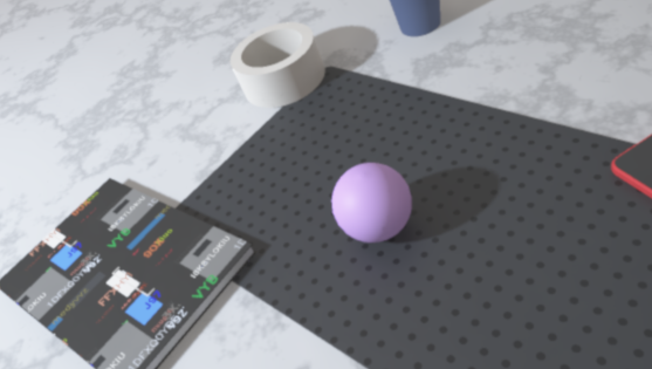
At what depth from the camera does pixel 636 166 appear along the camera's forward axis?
48.2cm

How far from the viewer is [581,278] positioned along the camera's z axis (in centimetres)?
43.8

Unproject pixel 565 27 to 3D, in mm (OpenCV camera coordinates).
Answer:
(261, -171, 647)

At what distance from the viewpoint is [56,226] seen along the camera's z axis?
0.641 meters

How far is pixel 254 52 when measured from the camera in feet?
2.399

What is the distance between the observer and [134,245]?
58.5 centimetres

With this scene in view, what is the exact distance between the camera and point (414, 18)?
27.37 inches

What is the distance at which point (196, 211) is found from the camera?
0.611 meters

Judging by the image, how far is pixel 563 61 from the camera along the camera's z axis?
61.0 centimetres

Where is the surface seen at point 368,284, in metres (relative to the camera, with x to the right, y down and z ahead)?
(0.034, 0.081, 0.489)

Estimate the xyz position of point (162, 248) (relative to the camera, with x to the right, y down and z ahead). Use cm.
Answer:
(-15.6, 6.1, 57.0)

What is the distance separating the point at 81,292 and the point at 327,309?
0.243 meters

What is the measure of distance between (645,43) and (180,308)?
0.512 metres

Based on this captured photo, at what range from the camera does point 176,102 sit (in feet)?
2.531
